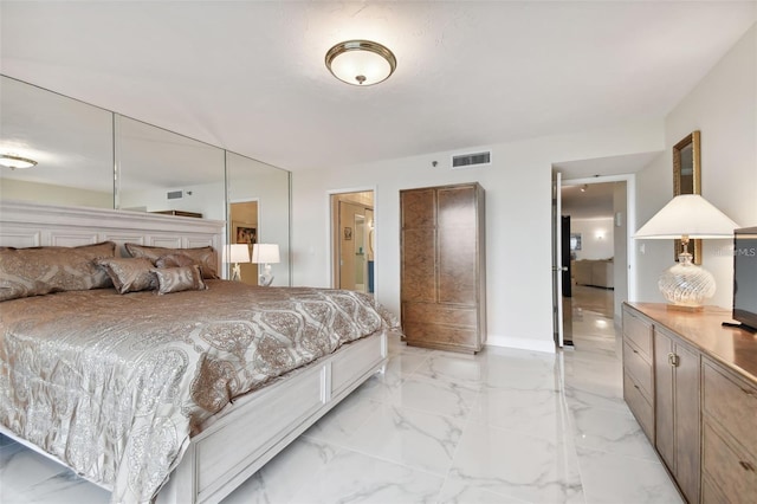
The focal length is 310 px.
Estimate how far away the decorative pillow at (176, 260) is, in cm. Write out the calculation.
Edges: (154, 264), (196, 262)
Physical size ≈ 39.3 cm
Size in the image = sqrt((196 - 154)^2 + (264 - 262)^2) = 42 px
Depth = focal length * physical size / size in the image = 310 * 39.3 / 42 = 290.1 cm
